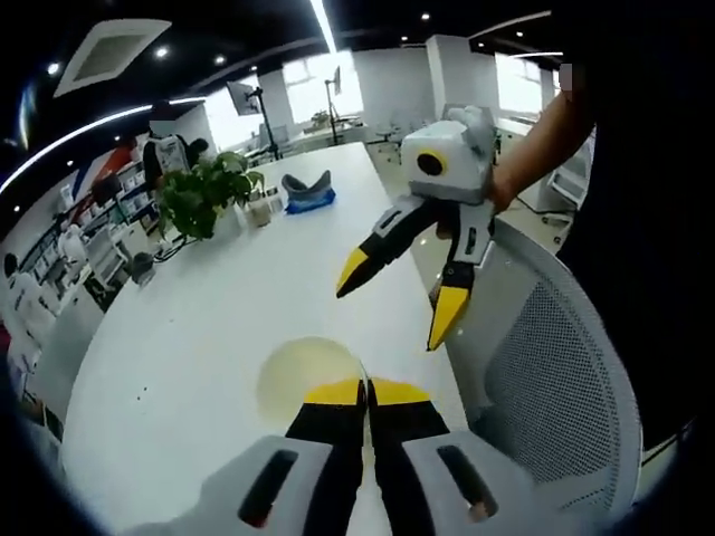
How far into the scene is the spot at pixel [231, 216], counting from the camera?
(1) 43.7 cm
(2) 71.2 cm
(2) 71.2 cm
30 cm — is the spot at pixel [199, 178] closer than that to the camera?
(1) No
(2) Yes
(1) No
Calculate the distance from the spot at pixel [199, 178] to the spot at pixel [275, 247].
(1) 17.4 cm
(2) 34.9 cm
(2) 34.9 cm
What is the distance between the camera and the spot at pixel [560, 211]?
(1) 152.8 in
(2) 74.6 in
(2) 74.6 in
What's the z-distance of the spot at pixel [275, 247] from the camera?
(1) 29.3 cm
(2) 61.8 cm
(2) 61.8 cm
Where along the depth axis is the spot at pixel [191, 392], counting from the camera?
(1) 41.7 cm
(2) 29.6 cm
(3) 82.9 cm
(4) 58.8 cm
(2) 29.6 cm
